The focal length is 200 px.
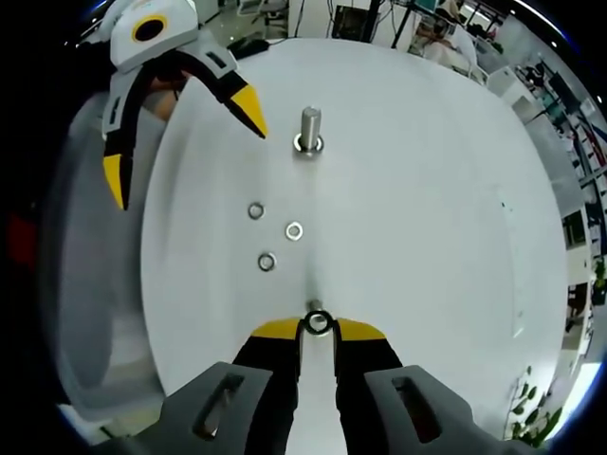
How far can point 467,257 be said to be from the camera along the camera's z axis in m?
0.215

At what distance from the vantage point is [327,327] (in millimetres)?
122

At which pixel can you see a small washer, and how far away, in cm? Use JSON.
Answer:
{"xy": [320, 323], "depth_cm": 12.7}

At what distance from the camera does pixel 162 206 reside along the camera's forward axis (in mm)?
208

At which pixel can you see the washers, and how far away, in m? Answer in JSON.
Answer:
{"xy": [295, 230], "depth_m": 0.210}

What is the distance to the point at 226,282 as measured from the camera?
193 millimetres

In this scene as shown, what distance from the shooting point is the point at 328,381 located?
17.2 centimetres

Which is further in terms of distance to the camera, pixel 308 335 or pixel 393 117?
pixel 393 117

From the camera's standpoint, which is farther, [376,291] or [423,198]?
[423,198]

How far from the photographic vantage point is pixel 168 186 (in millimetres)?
215

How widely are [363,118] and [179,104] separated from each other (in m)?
0.325

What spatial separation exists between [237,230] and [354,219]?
0.127 meters

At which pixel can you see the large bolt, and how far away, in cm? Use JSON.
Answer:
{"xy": [310, 128], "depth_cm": 18.4}

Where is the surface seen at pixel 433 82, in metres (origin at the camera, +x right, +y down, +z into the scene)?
(0.301, -0.364, 0.317)

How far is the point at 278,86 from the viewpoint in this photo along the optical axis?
266mm

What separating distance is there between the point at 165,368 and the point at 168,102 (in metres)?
0.778

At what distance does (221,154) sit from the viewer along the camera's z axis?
0.751 feet

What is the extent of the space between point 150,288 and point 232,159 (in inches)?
7.66

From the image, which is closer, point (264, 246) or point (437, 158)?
point (264, 246)

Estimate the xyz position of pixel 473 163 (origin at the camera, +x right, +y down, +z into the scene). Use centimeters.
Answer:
(29.6, -12.4, 25.9)
